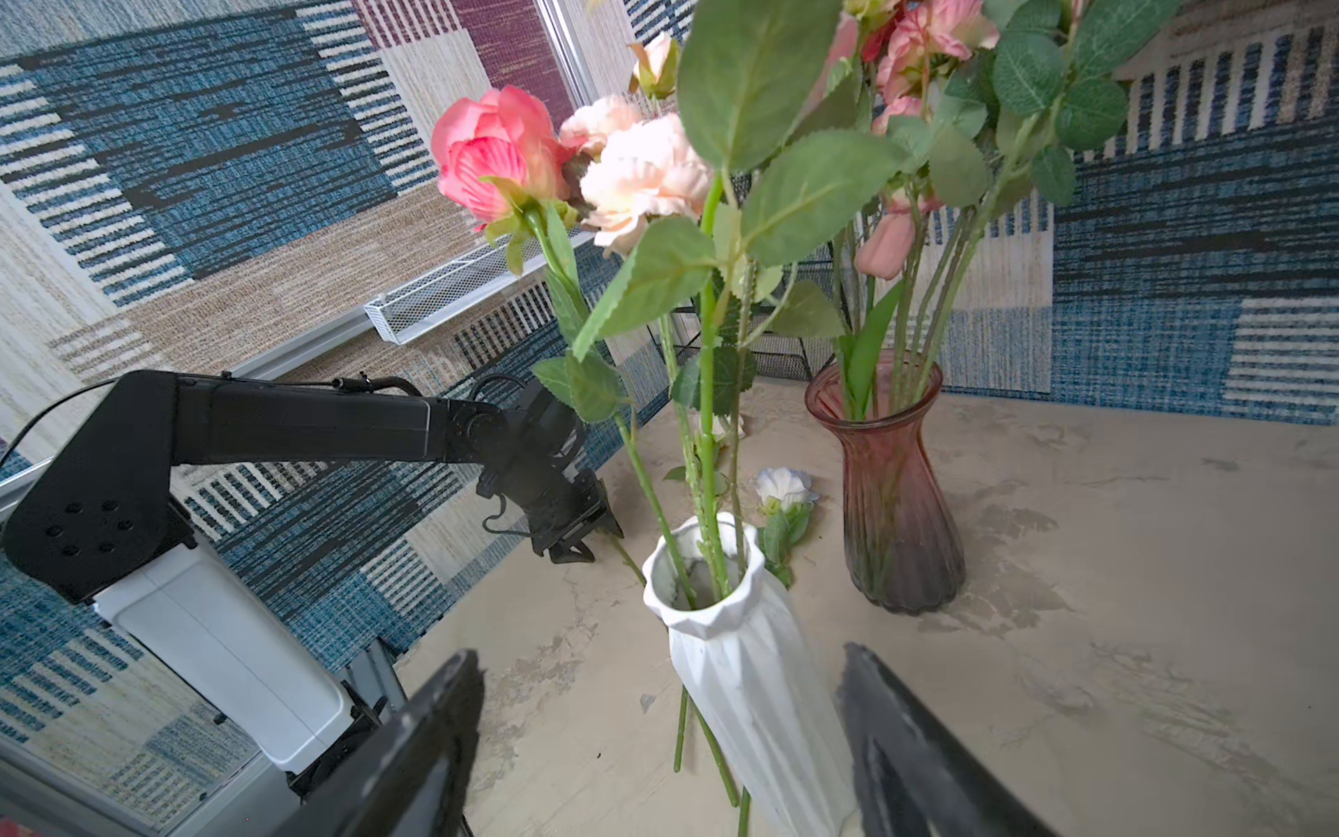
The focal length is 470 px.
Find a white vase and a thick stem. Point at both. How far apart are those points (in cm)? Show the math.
White vase: at (741, 658), depth ~ 24.6 cm
Thick stem: at (671, 545), depth ~ 28.0 cm
Offset in the image plane ~ 5.8 cm
Depth offset = 28.0 - 24.6 = 3.4 cm
Distance = sqrt(offset in the image plane**2 + depth offset**2) = sqrt(5.8**2 + 3.4**2) = 6.7 cm
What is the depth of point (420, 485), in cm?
73.7
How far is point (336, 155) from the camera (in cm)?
61.8
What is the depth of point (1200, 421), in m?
0.48
